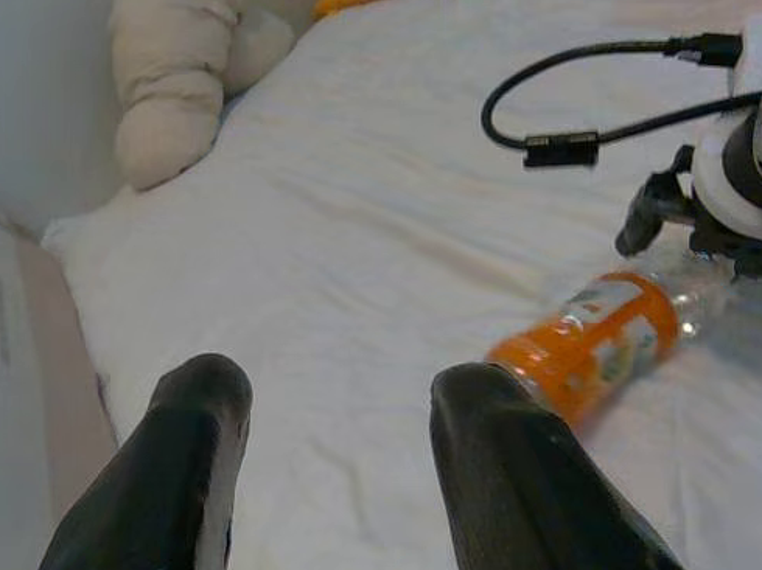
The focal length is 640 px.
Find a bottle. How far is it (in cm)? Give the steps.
Position in the image: (629, 319)
Opposite edges: (589, 285), (650, 366)
Span in pixels = sqrt((650 - 589)^2 + (366 - 285)^2) = 101 px
Actual span: about 5.5 cm
Depth = focal length * actual span / span in pixels = 640 * 5.5 / 101 = 34.9 cm
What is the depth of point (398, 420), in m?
0.424
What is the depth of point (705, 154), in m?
0.281
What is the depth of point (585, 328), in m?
0.342
